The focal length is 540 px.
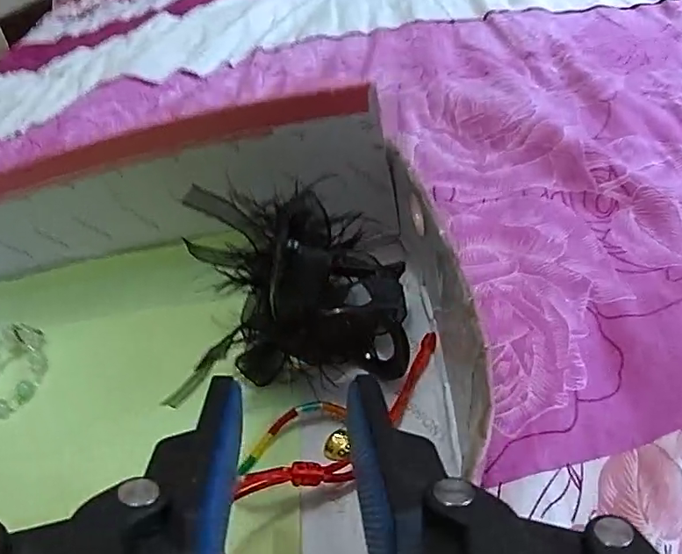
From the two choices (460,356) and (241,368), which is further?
(241,368)

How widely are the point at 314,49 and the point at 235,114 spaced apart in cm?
29.1

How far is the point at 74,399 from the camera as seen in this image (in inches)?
8.47

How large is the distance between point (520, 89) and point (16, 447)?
0.34 m

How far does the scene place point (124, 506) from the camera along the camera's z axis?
0.07 metres

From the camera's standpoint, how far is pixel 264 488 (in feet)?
0.53

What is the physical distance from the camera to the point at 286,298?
171 millimetres

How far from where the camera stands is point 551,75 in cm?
33.3

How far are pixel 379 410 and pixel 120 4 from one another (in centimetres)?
113.3

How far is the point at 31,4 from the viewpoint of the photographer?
1465 mm

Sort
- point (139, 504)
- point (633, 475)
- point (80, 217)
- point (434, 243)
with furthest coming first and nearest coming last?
point (80, 217)
point (434, 243)
point (633, 475)
point (139, 504)

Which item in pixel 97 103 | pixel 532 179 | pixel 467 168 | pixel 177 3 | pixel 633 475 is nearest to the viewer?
pixel 633 475

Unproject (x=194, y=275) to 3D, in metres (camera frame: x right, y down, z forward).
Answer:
(-0.068, -0.001, 0.244)

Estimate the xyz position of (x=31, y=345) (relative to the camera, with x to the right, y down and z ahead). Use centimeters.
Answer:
(-15.6, 3.6, 23.9)

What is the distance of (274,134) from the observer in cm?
19.8

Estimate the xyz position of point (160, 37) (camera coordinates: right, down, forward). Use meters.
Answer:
(-0.212, -0.287, 0.573)

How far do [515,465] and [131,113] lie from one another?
0.41 m

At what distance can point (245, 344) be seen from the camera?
20.0 cm

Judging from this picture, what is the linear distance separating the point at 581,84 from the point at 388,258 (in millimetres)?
194

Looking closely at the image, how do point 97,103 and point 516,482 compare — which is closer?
point 516,482

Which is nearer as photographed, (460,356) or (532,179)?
(460,356)

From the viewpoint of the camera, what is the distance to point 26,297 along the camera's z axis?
0.835 ft

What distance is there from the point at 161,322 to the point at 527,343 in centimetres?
15.8
